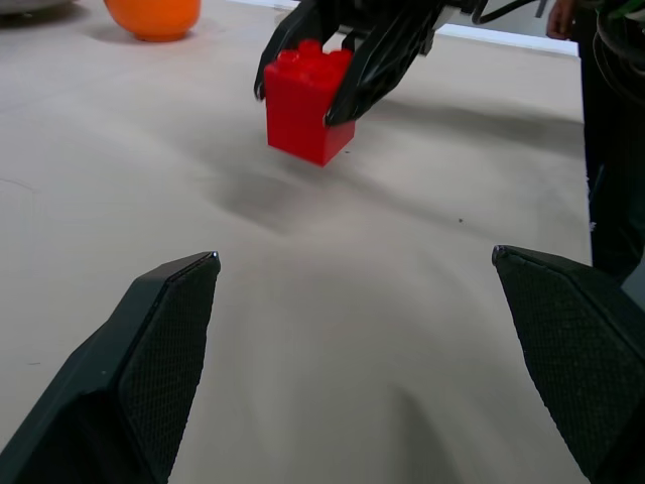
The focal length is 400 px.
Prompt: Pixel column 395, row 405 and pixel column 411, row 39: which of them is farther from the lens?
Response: Pixel column 411, row 39.

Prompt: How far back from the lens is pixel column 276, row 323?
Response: 152 mm.

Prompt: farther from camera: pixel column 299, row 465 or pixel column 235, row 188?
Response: Pixel column 235, row 188.

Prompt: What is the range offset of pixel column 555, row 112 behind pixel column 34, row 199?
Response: 145 mm.

